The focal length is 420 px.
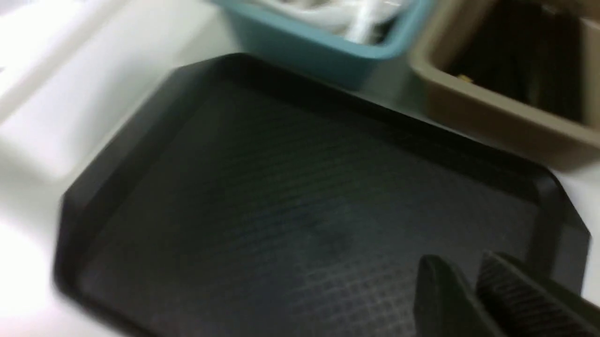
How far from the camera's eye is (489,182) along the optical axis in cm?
42.0

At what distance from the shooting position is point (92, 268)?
375 mm

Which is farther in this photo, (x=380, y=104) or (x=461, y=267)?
(x=380, y=104)

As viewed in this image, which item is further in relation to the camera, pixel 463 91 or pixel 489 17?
pixel 489 17

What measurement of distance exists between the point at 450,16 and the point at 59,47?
1.119 ft

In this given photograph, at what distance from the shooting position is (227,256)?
0.381 metres

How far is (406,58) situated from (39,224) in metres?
0.423

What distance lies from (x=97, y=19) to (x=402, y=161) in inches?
11.93

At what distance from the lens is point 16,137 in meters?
0.331

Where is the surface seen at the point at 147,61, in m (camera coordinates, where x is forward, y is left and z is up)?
(0.441, 0.166, 0.119)

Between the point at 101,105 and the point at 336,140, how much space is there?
0.756ft

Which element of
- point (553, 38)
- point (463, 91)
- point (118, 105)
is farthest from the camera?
point (553, 38)

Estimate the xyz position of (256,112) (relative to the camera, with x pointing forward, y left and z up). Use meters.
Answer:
(0.460, 0.057, 0.069)

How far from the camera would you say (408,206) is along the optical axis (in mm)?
407

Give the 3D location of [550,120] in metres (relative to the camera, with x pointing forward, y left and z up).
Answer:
(0.352, -0.199, 0.046)

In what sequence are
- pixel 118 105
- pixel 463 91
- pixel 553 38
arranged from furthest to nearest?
pixel 553 38, pixel 118 105, pixel 463 91

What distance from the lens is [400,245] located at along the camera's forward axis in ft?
1.267

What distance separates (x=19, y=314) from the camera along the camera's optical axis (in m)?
0.356

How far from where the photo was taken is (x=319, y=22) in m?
0.443

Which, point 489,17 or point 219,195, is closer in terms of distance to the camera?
point 219,195

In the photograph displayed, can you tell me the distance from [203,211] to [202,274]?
6.1 centimetres

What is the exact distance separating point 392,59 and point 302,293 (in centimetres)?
29.5

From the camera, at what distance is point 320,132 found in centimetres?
44.8
